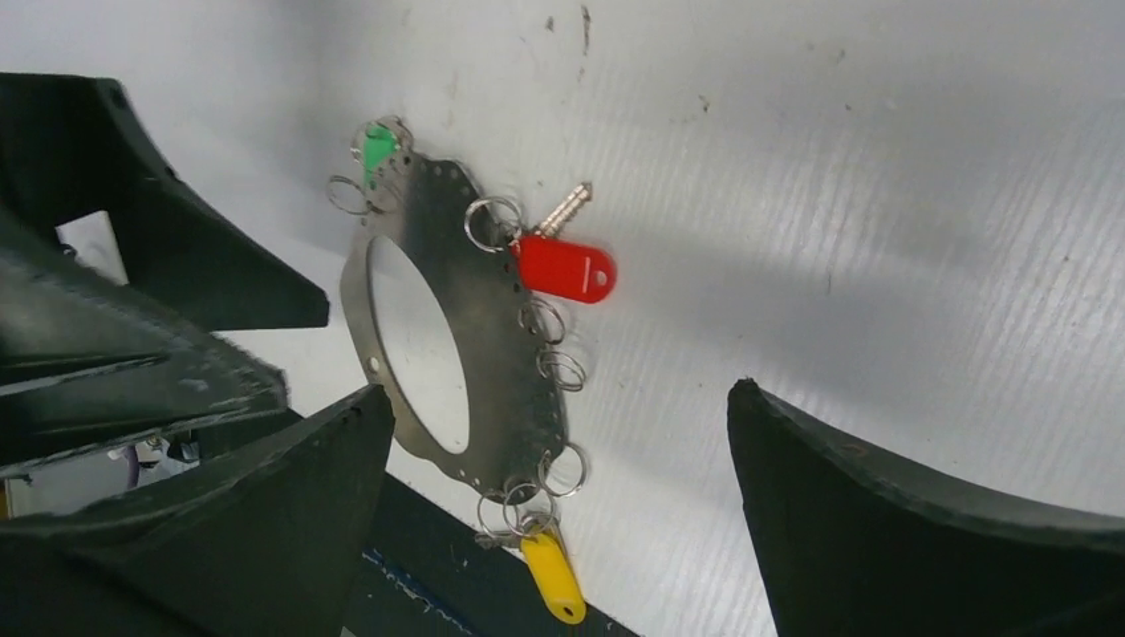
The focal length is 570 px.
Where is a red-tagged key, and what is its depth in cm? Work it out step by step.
Location: (568, 271)
Endpoints: (557, 294), (569, 243)
Apparent size = sqrt((569 - 557)**2 + (294 - 243)**2) = 52 px
Physical size ~ 2.1 cm
Distance from the camera = focal length * physical size / apparent size = 570 * 2.1 / 52 = 23.0 cm
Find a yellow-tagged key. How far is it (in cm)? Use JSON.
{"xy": [544, 556], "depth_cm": 25.8}
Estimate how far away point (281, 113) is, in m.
0.310
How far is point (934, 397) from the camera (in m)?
0.172
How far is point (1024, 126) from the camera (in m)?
0.151
